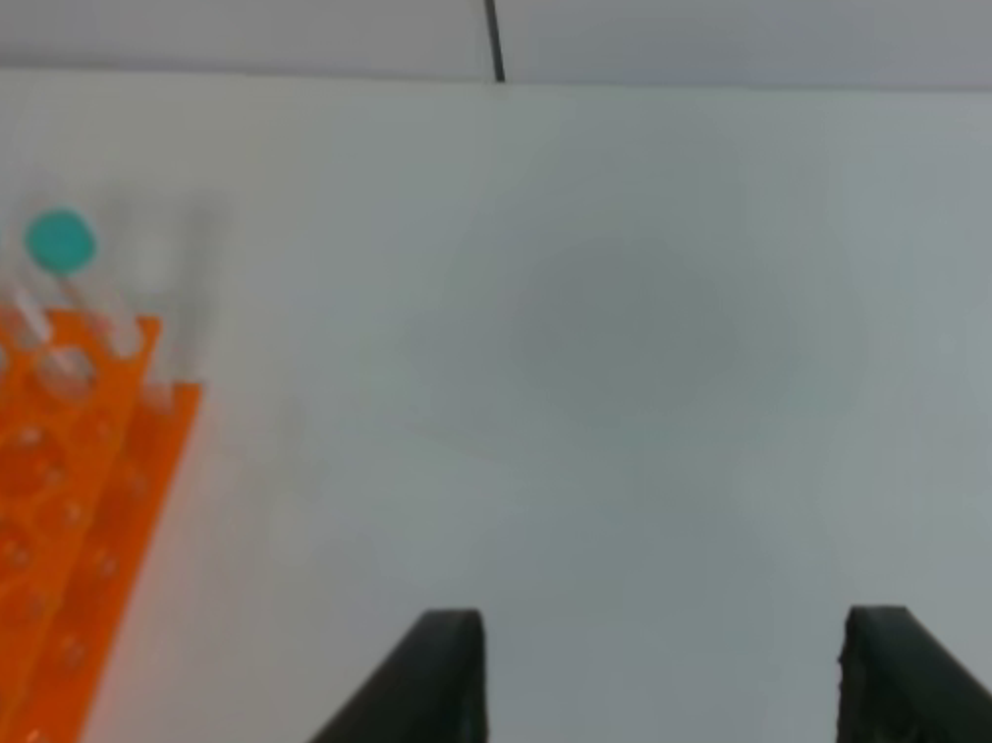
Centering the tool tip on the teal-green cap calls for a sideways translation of 17.2 centimeters to the left.
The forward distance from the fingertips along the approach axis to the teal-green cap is 27.4 centimeters.
